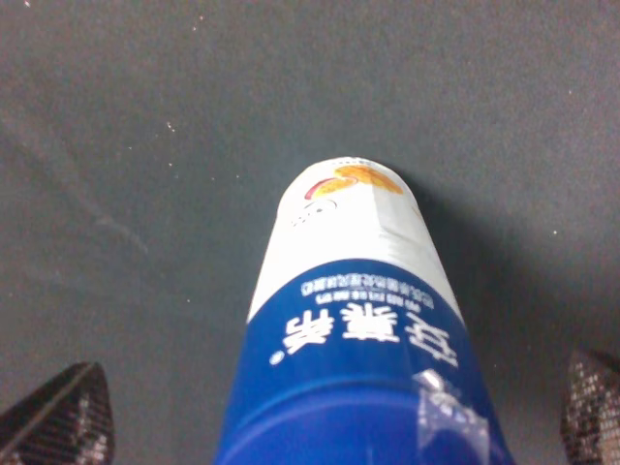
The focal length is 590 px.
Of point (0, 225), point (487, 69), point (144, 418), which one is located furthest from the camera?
point (144, 418)

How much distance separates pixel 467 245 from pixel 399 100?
0.06 metres

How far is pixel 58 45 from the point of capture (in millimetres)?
213

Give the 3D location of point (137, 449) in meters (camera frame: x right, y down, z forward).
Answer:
(-0.080, 0.098, 0.272)

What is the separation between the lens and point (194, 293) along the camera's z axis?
24.4 cm

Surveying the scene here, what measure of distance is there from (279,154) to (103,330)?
0.11 meters

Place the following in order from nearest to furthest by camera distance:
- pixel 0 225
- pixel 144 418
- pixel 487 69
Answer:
pixel 487 69, pixel 0 225, pixel 144 418

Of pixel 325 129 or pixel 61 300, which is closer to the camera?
pixel 325 129

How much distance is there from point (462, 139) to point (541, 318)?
82 mm

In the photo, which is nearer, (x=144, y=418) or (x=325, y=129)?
(x=325, y=129)

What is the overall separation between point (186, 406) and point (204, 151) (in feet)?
0.38

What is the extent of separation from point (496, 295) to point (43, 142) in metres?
0.19

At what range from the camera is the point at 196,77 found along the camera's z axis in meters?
0.21

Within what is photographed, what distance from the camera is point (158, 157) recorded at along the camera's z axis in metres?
0.23

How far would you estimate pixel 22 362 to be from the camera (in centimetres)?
26.0

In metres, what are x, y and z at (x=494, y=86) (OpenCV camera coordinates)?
(0.065, -0.052, 0.211)

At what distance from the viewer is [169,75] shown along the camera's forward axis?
8.46 inches

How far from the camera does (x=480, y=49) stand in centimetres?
20.7

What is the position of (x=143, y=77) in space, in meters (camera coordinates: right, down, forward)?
(-0.061, -0.056, 0.216)

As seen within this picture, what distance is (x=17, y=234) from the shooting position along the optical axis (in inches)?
9.41

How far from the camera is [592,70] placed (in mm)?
208

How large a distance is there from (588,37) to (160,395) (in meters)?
0.22

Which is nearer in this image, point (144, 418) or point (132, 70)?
point (132, 70)
